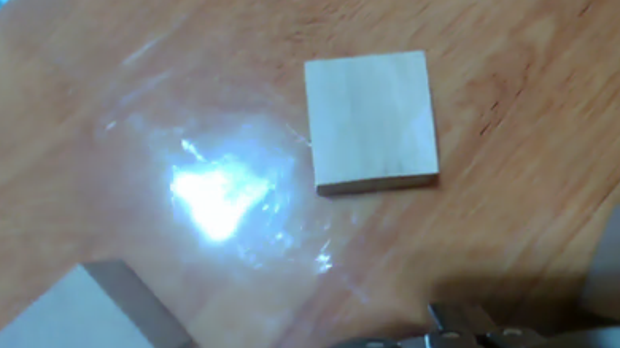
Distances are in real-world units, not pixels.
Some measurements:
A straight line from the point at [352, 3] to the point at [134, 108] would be 11.2 centimetres long.
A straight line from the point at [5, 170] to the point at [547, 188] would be 24.7 centimetres long.
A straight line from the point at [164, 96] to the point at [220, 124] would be 2.9 centimetres long.
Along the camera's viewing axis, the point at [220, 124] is 33.2 centimetres out.
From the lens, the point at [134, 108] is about 33.4 centimetres away.
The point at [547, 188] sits 32.6 centimetres from the camera.
